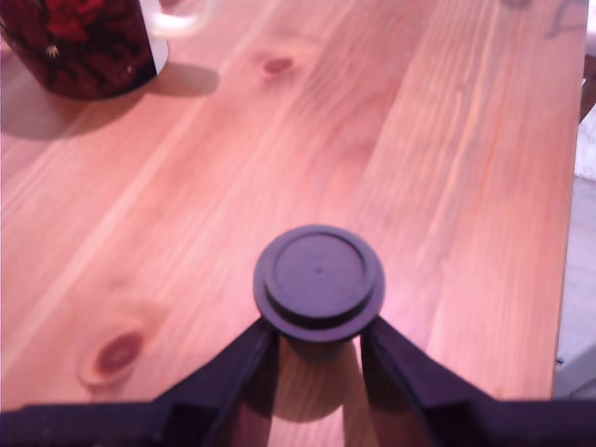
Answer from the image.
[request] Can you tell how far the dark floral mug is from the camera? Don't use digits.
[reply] Seven inches
